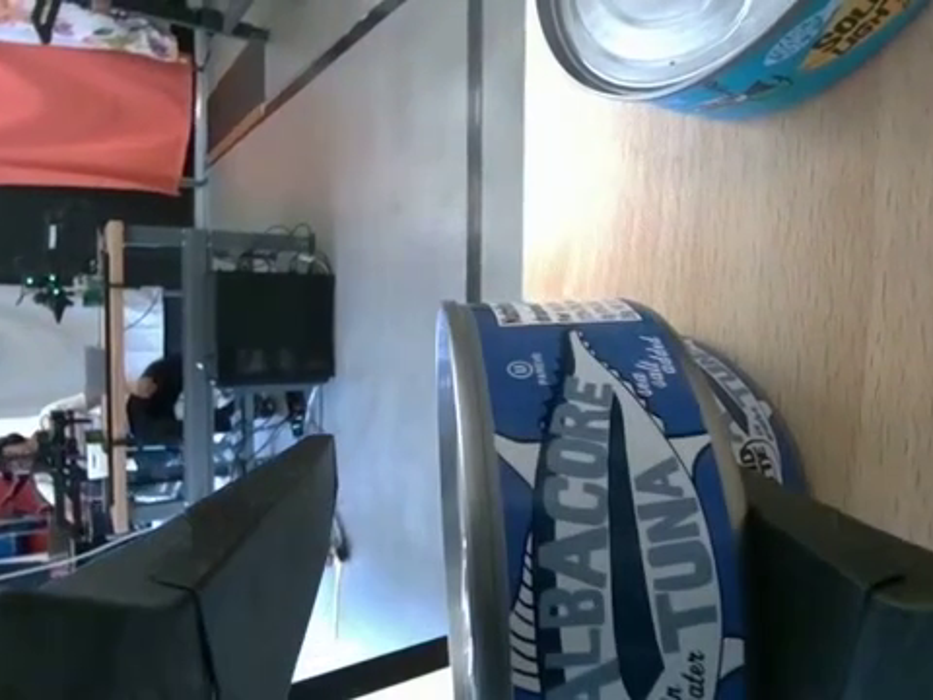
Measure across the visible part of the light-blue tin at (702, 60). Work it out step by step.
Physical size ≈ 6.3 cm
Endpoints: (556, 60), (869, 60)
Size in the image = 869 - 556 = 313 px
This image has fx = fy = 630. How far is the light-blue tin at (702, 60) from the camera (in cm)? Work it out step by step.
Depth = focal length * physical size / size in the image = 630 * 6.3 / 313 = 12.7 cm
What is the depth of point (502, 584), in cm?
7.3
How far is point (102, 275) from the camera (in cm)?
244.3
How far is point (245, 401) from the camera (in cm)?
302.9
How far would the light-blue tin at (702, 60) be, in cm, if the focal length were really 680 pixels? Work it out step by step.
Depth = focal length * physical size / size in the image = 680 * 6.3 / 313 = 13.7 cm
